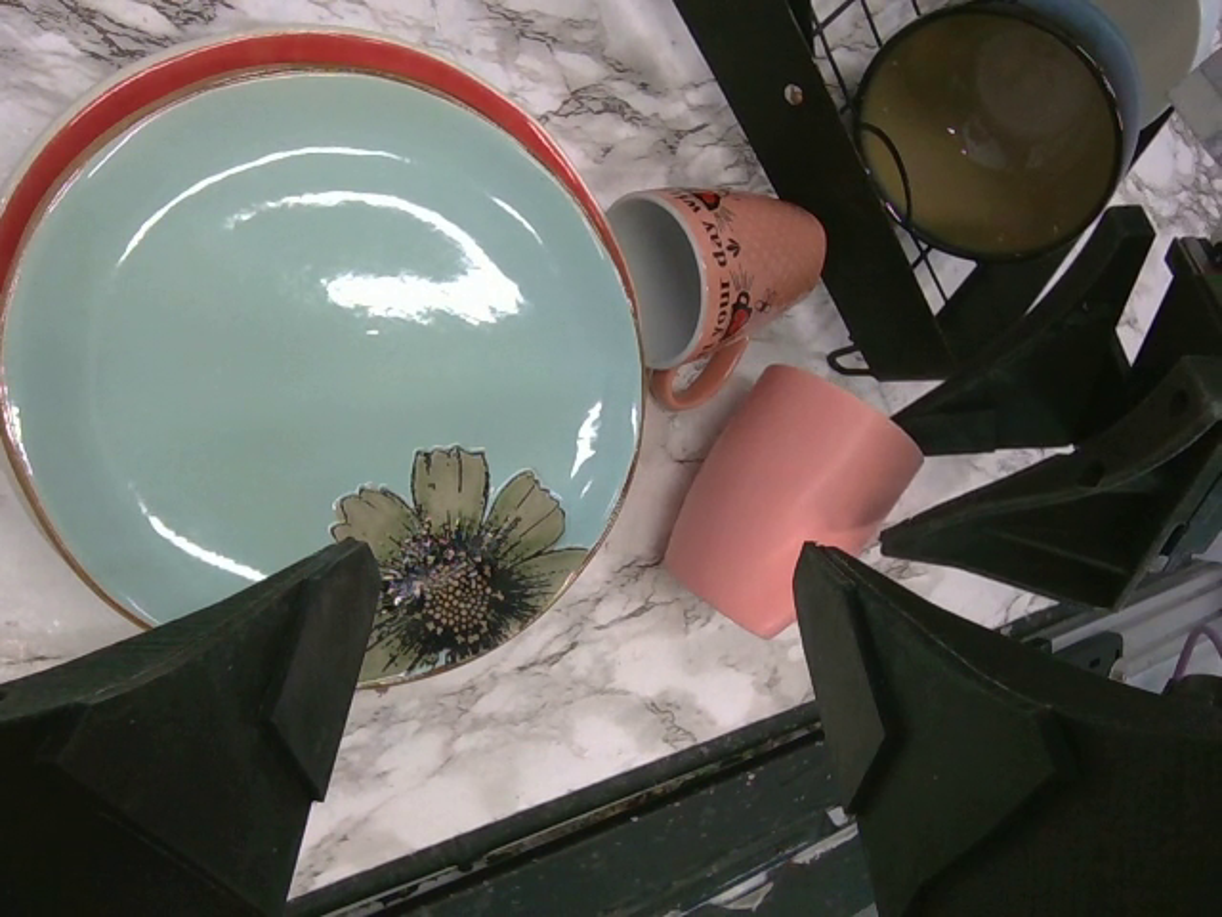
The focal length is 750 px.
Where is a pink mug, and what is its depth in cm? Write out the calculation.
Location: (808, 467)
Endpoints: (717, 608), (854, 398)
Apparent span = √((854 - 717)² + (608 - 398)²) = 251 px
Actual span ≈ 10.3 cm
Distance = focal length × actual span / apparent span = 750 × 10.3 / 251 = 30.8 cm
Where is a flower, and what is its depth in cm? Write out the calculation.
Location: (468, 577)
Endpoints: (406, 501), (492, 646)
Apparent span = √((492 - 406)² + (646 - 501)²) = 169 px
Actual span ≈ 6.0 cm
Distance = focal length × actual span / apparent span = 750 × 6.0 / 169 = 26.6 cm
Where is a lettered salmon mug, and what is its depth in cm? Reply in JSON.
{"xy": [718, 258], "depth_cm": 27.4}
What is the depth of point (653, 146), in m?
0.34
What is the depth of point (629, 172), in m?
0.33
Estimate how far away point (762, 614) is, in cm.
31.2
